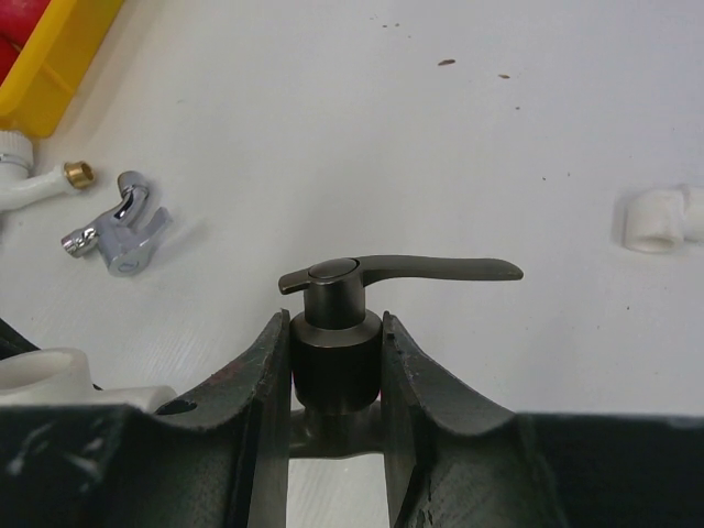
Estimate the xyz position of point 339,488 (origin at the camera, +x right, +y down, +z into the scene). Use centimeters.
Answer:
(-0.8, 14.6, 28.3)

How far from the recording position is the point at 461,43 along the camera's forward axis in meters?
0.39

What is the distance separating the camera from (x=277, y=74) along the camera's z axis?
40.2 cm

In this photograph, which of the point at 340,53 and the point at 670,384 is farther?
the point at 340,53

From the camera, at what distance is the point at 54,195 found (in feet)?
1.25

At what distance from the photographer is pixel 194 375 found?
0.32 meters

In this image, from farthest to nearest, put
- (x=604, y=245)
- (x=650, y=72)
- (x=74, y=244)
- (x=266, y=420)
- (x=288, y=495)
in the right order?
(x=650, y=72), (x=74, y=244), (x=604, y=245), (x=288, y=495), (x=266, y=420)

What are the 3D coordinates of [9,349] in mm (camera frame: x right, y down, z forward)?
(-127, 30, 159)

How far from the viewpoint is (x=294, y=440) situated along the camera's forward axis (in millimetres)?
107

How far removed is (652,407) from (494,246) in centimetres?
14.8

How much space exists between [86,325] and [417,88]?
0.34 m

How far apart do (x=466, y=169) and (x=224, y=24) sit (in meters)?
0.29

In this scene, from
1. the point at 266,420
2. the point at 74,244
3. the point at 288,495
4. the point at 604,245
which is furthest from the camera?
the point at 74,244

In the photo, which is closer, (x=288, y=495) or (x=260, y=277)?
(x=288, y=495)

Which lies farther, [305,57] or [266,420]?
[305,57]

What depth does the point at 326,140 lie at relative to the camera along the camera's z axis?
1.224 feet

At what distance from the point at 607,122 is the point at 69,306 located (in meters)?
0.46

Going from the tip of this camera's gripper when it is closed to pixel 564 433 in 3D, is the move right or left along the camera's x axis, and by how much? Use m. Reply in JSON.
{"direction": "right", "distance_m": 0.020}

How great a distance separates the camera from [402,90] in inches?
15.04

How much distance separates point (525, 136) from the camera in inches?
13.97

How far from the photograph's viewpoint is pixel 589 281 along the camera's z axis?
311mm

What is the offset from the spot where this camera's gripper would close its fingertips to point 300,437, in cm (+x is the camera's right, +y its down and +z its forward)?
(-1.3, 3.4, -1.1)

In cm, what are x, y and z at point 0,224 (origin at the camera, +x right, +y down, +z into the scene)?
(-31.1, -3.8, 37.7)

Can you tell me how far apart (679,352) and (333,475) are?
0.813ft

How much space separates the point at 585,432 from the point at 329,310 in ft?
0.30

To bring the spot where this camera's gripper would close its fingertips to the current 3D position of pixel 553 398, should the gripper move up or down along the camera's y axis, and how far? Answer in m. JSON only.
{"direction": "down", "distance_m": 0.068}

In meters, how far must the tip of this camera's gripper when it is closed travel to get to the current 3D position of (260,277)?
0.20
